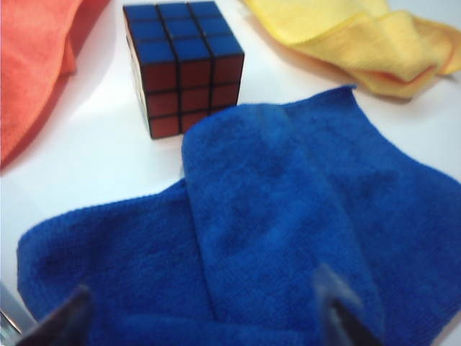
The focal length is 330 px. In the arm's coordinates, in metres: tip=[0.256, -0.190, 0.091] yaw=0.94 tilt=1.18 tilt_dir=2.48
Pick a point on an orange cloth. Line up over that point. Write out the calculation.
Orange cloth: at (36, 65)
Going straight down, the gripper lands at: (203, 333)
Offset right in the picture ≈ -0.121 m
Offset up in the picture ≈ 0.157 m
Picture right, in the arm's axes = (cos(yaw), sin(yaw)) = (cos(0.94), sin(0.94)) = (0.590, 0.808)
Picture up, in the arm's axes = (-sin(yaw), cos(yaw)) = (-0.808, 0.590)
Move = offset right * picture right + offset up * picture up = -0.121 * (0.590, 0.808) + 0.157 * (-0.808, 0.590) = (-0.198, -0.005) m
Target = tip + move = (0.256, -0.190) + (-0.198, -0.005) = (0.058, -0.195) m
Distance to move = sqrt((-0.198)^2 + (-0.005)^2) = 0.198 m
Lined up already (within 0.02 m)? 0.198 >= 0.02, so no
